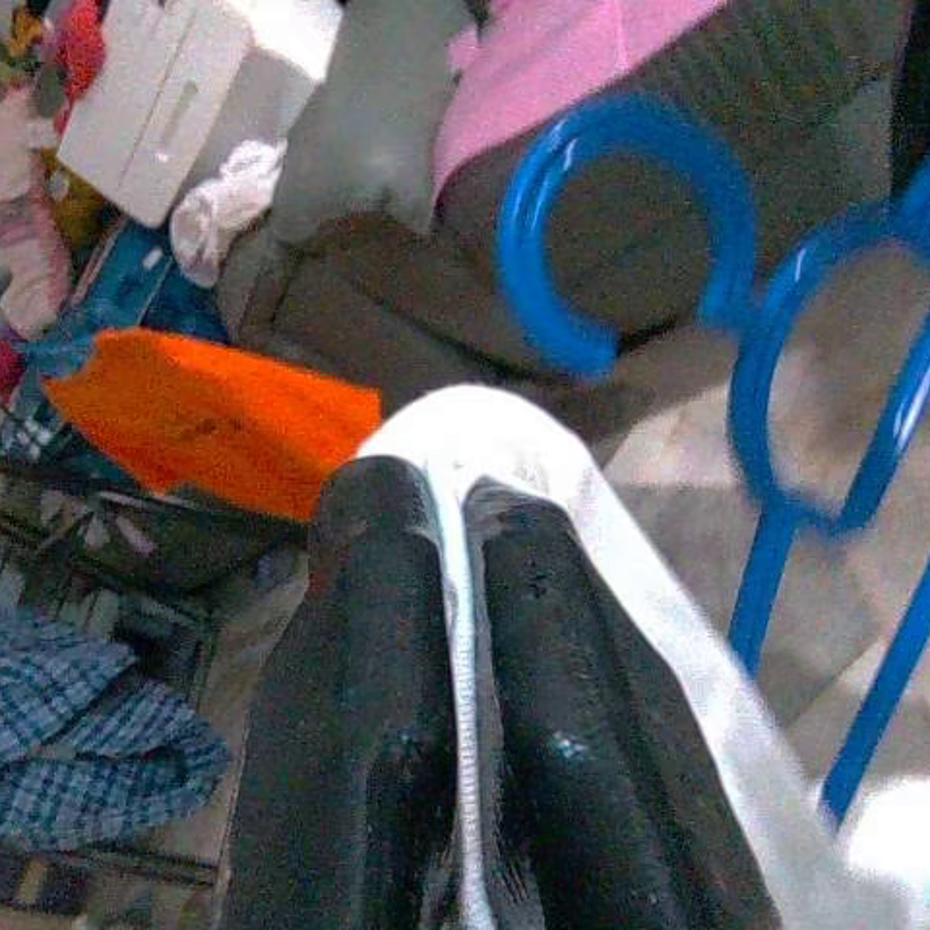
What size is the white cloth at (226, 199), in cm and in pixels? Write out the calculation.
True size ≈ 20.9 cm
Endpoints: (181, 266), (265, 144)
Size in the image = √((265 - 181)² + (266 - 144)²) = 148 px
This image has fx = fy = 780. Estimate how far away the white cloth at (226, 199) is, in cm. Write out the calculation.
Depth = focal length × true size / size in the image = 780 × 20.9 / 148 = 110.1 cm
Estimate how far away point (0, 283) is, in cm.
84.0
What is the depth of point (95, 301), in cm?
111.3
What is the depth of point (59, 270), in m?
1.255
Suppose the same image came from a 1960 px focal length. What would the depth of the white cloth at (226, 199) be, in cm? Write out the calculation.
Depth = focal length × true size / size in the image = 1960 × 20.9 / 148 = 276.8 cm
